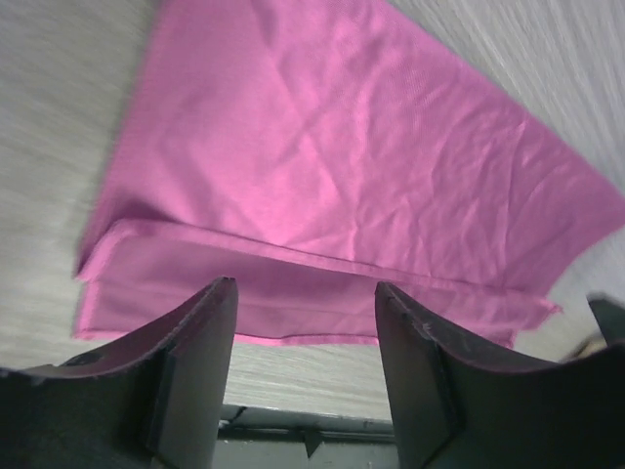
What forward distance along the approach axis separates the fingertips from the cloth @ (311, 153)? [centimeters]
10.2

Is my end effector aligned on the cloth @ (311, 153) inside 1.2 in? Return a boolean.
true

